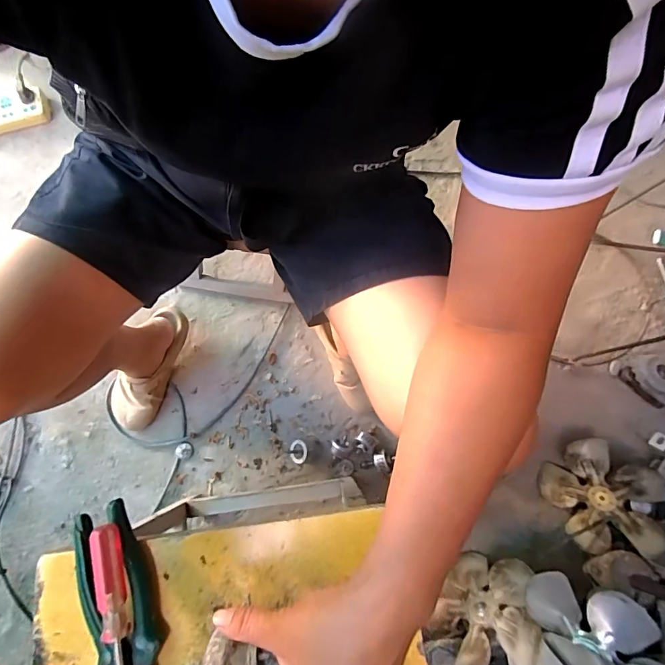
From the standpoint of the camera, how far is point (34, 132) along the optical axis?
0.879 metres

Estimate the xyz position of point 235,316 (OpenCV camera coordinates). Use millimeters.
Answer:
(-204, -36, 863)

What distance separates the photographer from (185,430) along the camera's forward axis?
0.828 metres

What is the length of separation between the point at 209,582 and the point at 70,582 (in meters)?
0.127

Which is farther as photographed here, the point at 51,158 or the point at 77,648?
the point at 51,158

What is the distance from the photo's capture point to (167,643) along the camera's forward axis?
0.381 metres

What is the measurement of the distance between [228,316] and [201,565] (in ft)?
1.764

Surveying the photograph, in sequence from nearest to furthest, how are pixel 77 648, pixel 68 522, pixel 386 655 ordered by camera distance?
pixel 386 655
pixel 77 648
pixel 68 522

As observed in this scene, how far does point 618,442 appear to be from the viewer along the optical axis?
35.89 inches

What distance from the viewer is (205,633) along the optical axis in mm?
382

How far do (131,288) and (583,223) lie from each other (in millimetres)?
393

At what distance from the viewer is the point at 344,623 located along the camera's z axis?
0.293 metres

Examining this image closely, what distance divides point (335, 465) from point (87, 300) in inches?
22.25

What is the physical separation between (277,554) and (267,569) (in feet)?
0.048

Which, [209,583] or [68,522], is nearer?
[209,583]

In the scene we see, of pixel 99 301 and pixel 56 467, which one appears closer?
pixel 99 301

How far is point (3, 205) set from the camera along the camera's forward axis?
2.762 feet

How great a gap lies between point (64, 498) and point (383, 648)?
0.752 meters

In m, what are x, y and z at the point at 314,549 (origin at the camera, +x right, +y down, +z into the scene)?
(-0.019, 0.189, 0.396)

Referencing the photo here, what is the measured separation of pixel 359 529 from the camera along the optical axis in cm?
39.7

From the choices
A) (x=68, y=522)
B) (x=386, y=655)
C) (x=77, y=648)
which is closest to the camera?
(x=386, y=655)

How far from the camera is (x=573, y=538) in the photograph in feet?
2.663

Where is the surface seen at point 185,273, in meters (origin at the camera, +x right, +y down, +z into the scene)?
(-0.188, -0.076, 0.514)
